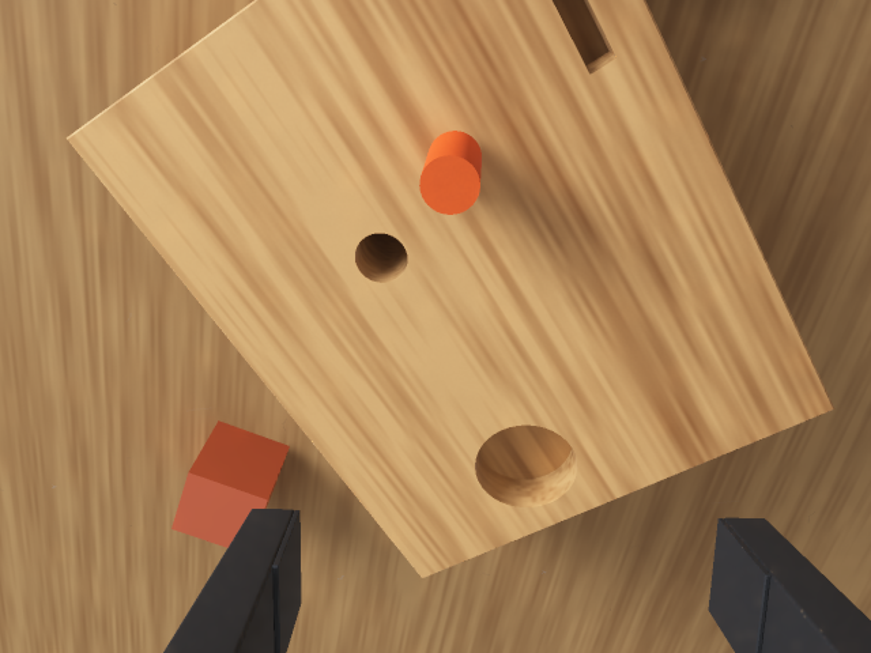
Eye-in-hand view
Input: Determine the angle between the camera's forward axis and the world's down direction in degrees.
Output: 27
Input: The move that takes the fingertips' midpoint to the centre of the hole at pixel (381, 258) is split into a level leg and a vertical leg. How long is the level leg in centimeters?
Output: 5.7
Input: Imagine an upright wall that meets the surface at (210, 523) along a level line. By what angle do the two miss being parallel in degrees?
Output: 90
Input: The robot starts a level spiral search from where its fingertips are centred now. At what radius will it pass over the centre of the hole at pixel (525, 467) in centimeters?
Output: 2.4
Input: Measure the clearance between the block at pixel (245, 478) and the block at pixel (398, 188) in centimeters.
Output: 4.6
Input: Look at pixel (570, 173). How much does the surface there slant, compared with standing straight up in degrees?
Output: 90
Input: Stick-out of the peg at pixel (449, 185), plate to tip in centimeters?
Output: 2.4
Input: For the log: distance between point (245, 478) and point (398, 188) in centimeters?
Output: 14.3
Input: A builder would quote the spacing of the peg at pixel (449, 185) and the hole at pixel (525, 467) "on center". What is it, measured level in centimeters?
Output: 9.8
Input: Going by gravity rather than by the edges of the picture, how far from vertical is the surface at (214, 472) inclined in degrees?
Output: 1
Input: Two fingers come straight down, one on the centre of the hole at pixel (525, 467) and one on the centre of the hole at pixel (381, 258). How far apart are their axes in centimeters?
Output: 8.0
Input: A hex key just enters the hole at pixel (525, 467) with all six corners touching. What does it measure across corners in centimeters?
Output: 3.1
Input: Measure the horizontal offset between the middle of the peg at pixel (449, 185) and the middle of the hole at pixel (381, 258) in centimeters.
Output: 3.4
